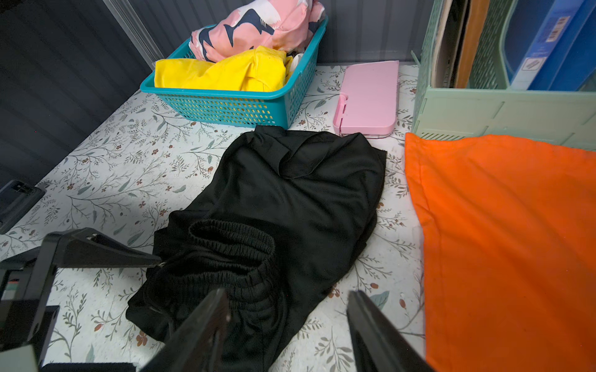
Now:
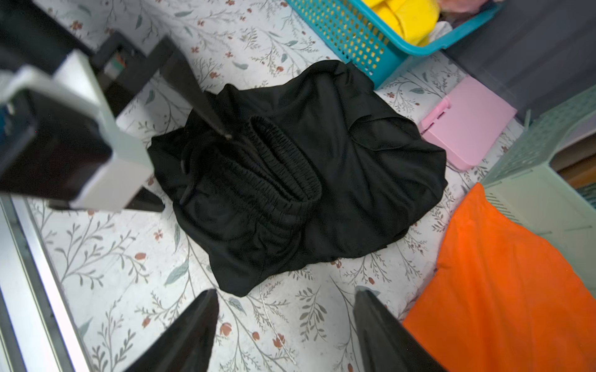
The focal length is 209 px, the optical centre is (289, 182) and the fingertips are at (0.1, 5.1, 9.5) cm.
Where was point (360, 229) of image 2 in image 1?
[331, 248]
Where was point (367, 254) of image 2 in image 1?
[354, 263]
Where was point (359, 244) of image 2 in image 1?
[336, 262]
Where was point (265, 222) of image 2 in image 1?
[245, 306]
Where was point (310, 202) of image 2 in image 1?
[266, 261]
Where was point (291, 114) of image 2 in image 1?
[228, 198]
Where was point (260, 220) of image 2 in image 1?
[240, 307]
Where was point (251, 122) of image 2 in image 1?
[192, 231]
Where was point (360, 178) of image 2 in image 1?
[310, 204]
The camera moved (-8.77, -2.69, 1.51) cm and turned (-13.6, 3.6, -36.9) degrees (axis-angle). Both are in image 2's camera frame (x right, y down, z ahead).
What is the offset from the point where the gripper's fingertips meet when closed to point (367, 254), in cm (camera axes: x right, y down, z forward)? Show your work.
Match in image 1: (354, 263)
Lens distortion: small
Corrected for the turn = (354, 263) rotated by (13.6, -3.6, 36.9) degrees = (295, 229)
Disparity in x = 295 - 367 = -72 px
Pixels from centre = 295 - 289 = 6 px
Depth = (focal length * move right - pixels from centre * move ahead) / disparity = (209 * (-8.77) - 6 * 1.51) / (-72) = (-1832.93 - 9.06) / (-72) = -1841.99 / (-72) = 25.6 cm
Right of the camera ≈ 9.5 cm
Down from the camera ≈ 8.2 cm
Offset = (right, down, depth) - fingertips = (9.5, 8.2, 25.6) - (0.1, 5.1, 9.5) = (9.4, 3.1, 16.1) cm
Between the fingers? no
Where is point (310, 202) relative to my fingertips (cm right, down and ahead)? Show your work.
Match in image 1: (266, 261)
Lens distortion: small
Corrected for the turn = (266, 261) rotated by (13.6, -3.6, 36.9) degrees = (228, 180)
Disparity in x = 228 - 310 = -82 px
Pixels from centre = 228 - 289 = -61 px
Depth = (focal length * move right - pixels from centre * move ahead) / disparity = (209 * (-8.77) - (-61) * 1.51) / (-82) = (-1832.93 - (-92.11)) / (-82) = -1740.82 / (-82) = 21.2 cm
Right of the camera = (x - centre x) * depth / focal length = (310 - 289) * 21.2 / 209 = 2.1 cm
Down from the camera = (y - centre y) * depth / focal length = (202 - 182) * 21.2 / 209 = 2.0 cm
Offset = (right, down, depth) - fingertips = (2.1, 2.0, 21.2) - (0.1, 5.1, 9.5) = (2.0, -3.1, 11.7) cm
Between the fingers? no
